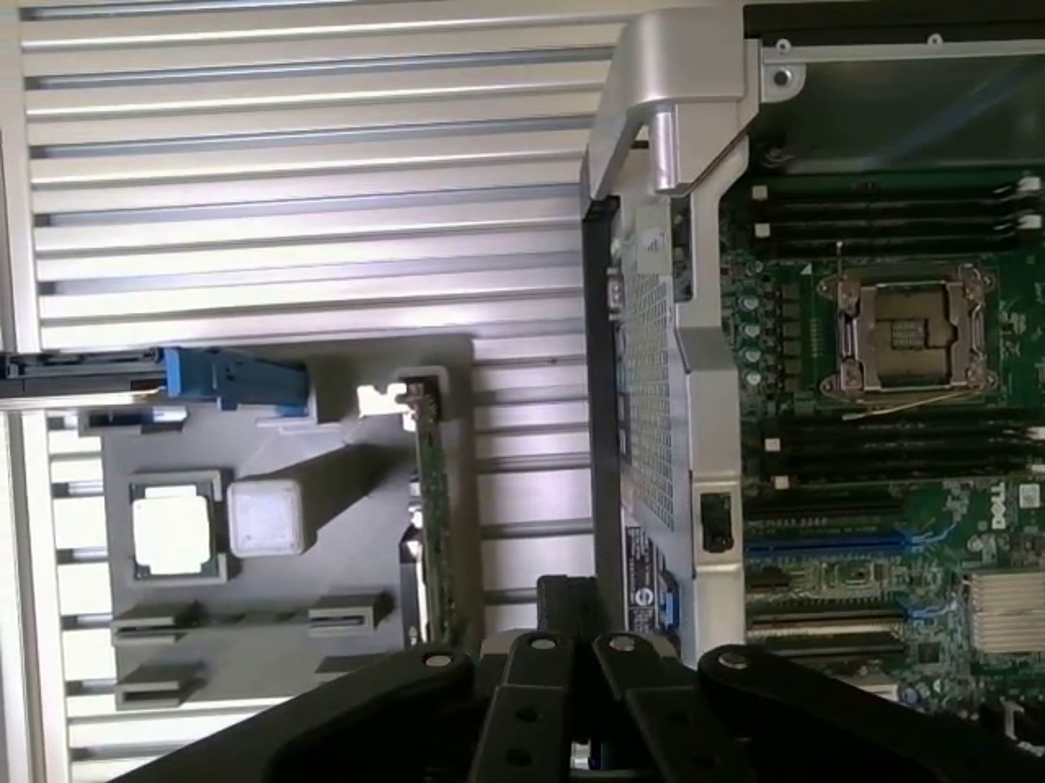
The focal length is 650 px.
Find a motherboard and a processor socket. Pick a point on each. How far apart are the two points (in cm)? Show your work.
Motherboard: pixel (884, 297), depth ≈ 35.6 cm
Processor socket: pixel (911, 335), depth ≈ 35.6 cm
Gap in the image plane ≈ 2.6 cm
Depth gap = 35.6 − 35.6 = 0.0 cm
Distance = √(gap in the image plane² + depth gap²) = √(2.6² + 0.0²) = 2.6 cm
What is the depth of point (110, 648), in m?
0.380
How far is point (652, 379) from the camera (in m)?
0.263
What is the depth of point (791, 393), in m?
0.358
